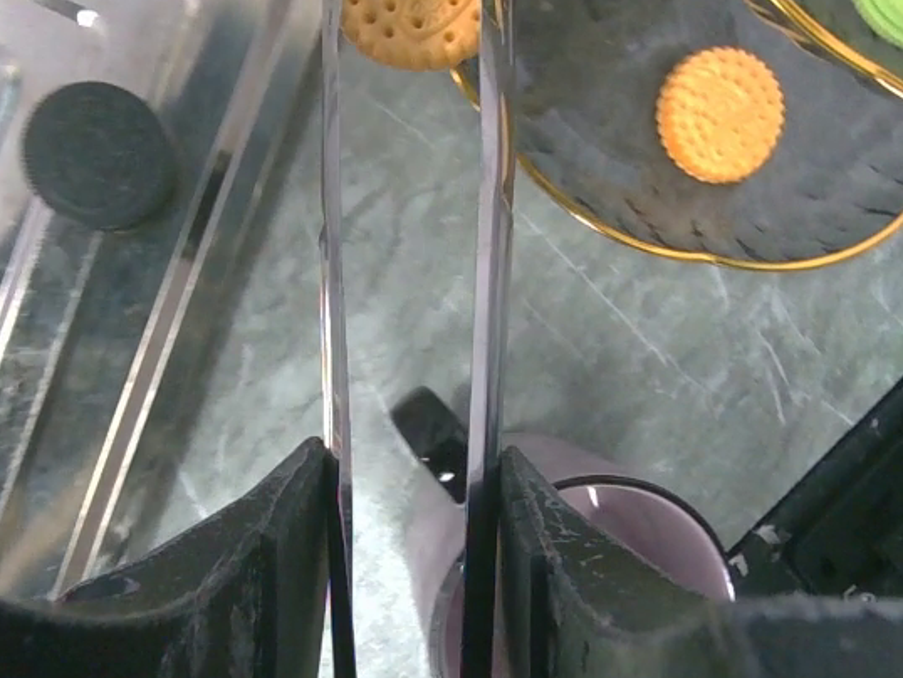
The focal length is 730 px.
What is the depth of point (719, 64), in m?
0.26
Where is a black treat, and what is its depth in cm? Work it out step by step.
Location: (98, 153)
Edges: (71, 220), (131, 93)
Size in pixels = sqrt((131 - 71)^2 + (220 - 93)^2) = 140 px
True size ≈ 4.5 cm
Distance from the camera = focal length * true size / size in pixels = 730 * 4.5 / 140 = 23.5 cm
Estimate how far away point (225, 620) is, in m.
0.07
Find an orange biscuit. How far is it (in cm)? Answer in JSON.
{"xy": [410, 12], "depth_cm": 16.7}
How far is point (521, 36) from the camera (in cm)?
26.2
